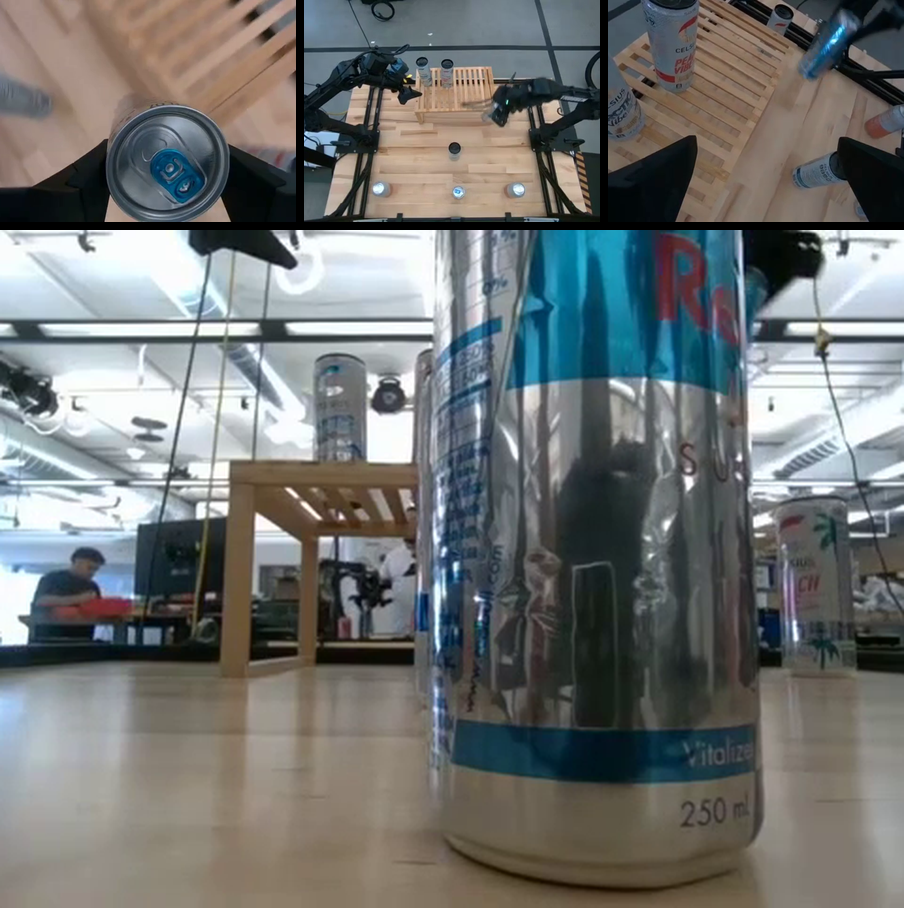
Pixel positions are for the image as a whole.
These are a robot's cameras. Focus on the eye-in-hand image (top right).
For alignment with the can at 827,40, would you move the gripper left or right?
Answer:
Right
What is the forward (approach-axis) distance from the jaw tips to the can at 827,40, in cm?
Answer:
Around 31.2 cm
